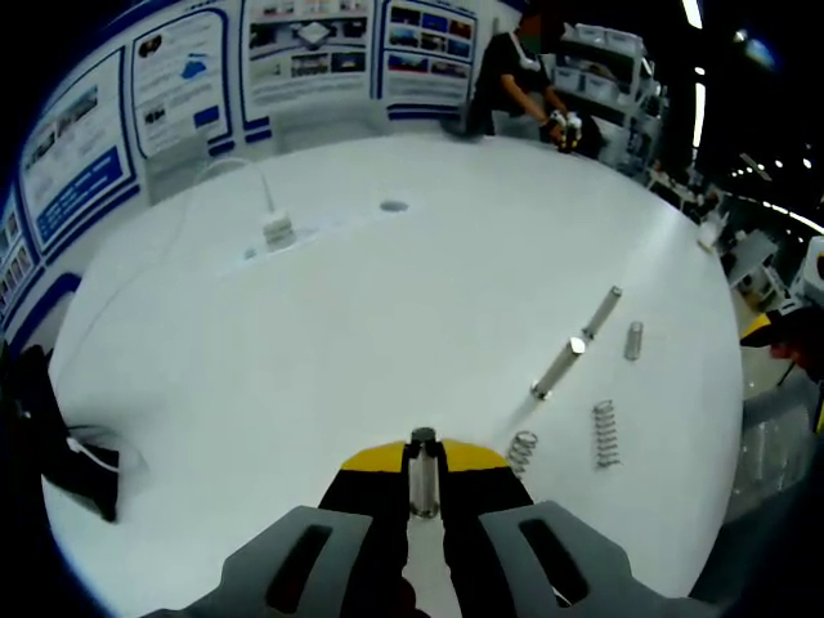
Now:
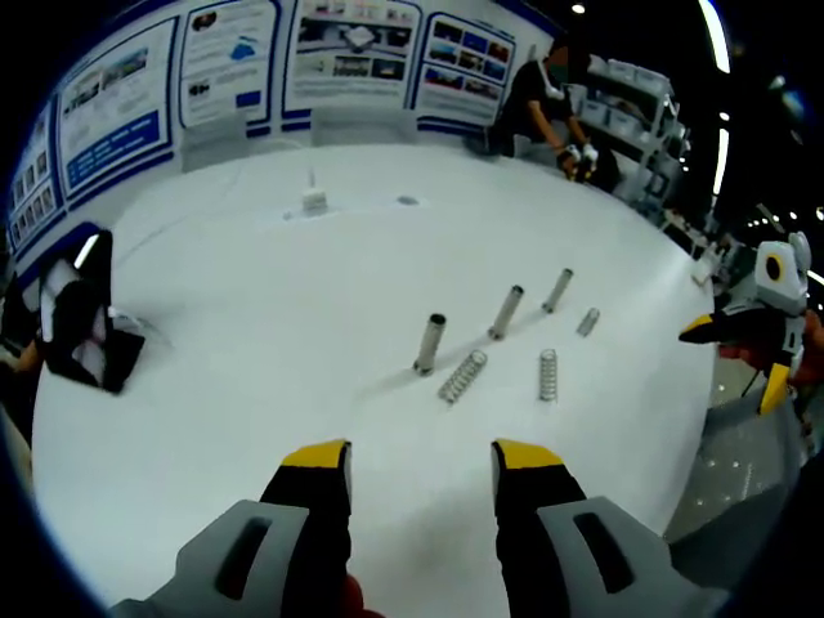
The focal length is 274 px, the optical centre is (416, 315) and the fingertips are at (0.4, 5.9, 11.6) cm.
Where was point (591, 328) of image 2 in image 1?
[639, 349]
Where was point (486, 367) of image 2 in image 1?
[534, 443]
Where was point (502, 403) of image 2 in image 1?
[558, 479]
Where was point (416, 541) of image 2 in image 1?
out of view
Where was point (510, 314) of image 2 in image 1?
[560, 374]
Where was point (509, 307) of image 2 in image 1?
[558, 368]
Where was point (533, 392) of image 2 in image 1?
[590, 456]
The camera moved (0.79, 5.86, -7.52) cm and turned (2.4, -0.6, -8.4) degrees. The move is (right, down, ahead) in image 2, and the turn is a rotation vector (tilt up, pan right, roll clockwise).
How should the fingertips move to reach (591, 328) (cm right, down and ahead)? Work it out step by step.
In image 1: (639, 349)
Lens distortion: too large to triangulate
Depth by eye ≈ 27.9 cm
Right of the camera ≈ 20.9 cm
Down from the camera ≈ 1.6 cm
From the fingertips = (right, down, depth) - fingertips = (20.9, 1.6, 27.9) - (0.4, 5.9, 11.6) = (20.5, -4.3, 16.3) cm
If I closed now, would that point be between the fingertips? no
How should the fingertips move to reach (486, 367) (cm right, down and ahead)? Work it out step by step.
In image 1: (534, 443)
Lens distortion: too large to triangulate
Depth by eye ≈ 22.8 cm
Right of the camera ≈ 6.0 cm
Down from the camera ≈ 4.5 cm
From the fingertips = (right, down, depth) - fingertips = (6.0, 4.5, 22.8) - (0.4, 5.9, 11.6) = (5.6, -1.4, 11.2) cm
If I closed now, would that point be between the fingertips? no
